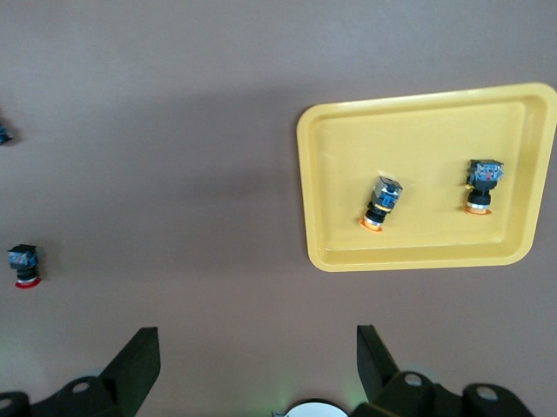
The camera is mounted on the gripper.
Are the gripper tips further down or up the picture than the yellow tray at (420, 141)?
Down.
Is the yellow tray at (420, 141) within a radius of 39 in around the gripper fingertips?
Yep.
